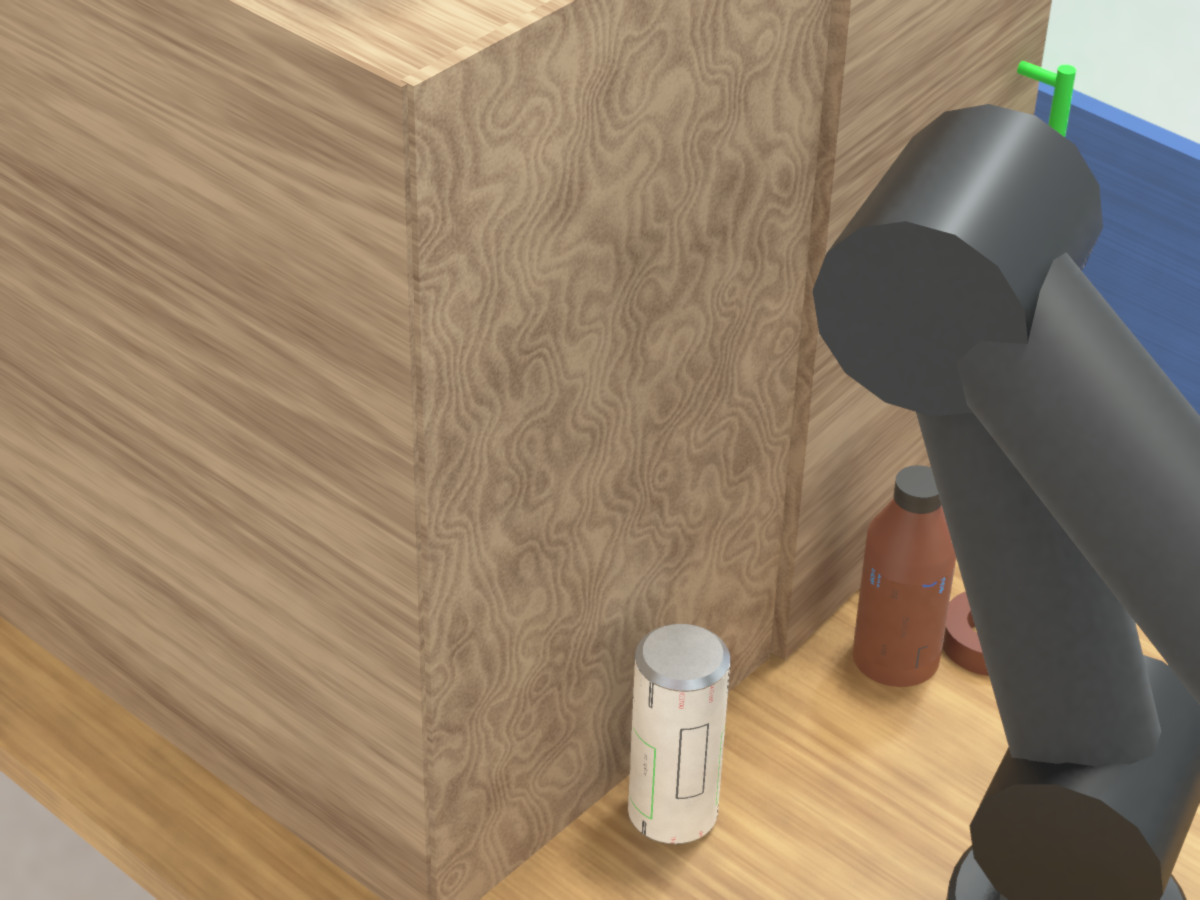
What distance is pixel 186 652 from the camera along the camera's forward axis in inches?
55.20

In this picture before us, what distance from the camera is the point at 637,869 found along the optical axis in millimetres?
1405

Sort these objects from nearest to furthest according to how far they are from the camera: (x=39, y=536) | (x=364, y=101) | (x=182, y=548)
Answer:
(x=364, y=101) < (x=182, y=548) < (x=39, y=536)

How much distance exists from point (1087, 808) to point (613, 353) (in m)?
0.33

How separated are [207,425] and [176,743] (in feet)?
0.94

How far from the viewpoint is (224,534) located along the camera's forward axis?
130.5 centimetres

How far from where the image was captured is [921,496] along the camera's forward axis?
1.44 metres

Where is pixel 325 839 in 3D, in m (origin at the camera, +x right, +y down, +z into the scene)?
(-0.158, 0.224, 1.396)

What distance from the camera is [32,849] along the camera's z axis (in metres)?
2.29

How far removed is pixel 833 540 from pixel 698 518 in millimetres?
164

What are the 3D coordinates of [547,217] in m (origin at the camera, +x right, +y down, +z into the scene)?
(-0.025, -0.109, 1.136)

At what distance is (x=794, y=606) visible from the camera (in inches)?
59.62

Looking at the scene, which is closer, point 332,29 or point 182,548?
point 332,29

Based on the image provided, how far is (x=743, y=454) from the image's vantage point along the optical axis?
4.570 feet

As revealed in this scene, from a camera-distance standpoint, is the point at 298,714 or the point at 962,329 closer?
the point at 962,329

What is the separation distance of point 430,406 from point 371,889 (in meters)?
0.38

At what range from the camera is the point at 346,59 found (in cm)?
103.4
